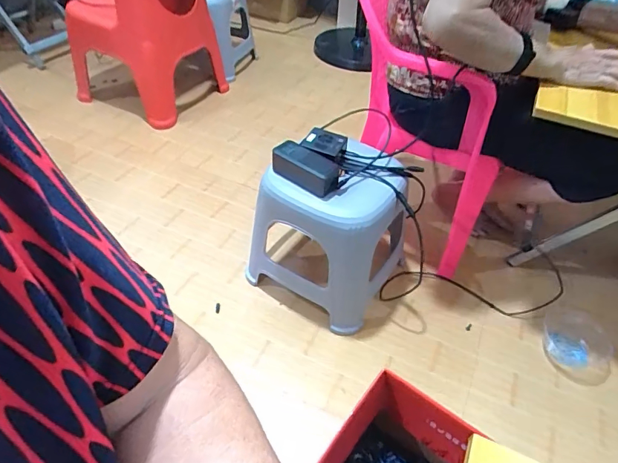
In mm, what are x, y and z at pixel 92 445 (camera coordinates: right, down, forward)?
(-99, 98, 201)

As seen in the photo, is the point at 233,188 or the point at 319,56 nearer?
the point at 233,188

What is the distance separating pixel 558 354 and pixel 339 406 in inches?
19.97

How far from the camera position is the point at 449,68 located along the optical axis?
78.0 cm

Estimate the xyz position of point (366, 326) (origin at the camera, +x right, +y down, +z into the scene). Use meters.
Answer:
(0.134, 0.218, 0.984)

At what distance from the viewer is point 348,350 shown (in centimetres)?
92.5

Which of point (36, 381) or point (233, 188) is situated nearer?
point (36, 381)

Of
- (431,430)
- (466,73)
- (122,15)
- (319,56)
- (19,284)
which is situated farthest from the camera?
(319,56)

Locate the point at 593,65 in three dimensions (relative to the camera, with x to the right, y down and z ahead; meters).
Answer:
(0.506, -0.295, 0.741)

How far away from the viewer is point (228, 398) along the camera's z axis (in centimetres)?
26.2

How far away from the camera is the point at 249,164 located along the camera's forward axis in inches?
53.90

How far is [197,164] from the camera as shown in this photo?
131.1 centimetres

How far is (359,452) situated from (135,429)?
2.046ft

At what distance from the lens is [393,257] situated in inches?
38.48

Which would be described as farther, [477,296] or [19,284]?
[477,296]

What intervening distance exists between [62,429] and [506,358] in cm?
92.4

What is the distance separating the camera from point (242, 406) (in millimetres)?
264

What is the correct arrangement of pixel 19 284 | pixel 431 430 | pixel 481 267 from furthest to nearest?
pixel 481 267 → pixel 431 430 → pixel 19 284

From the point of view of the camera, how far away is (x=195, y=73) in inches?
73.11

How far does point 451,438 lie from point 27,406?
0.617 m

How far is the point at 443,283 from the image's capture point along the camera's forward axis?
3.471 ft

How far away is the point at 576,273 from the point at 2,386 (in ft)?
4.038

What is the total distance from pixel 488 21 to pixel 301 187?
415mm
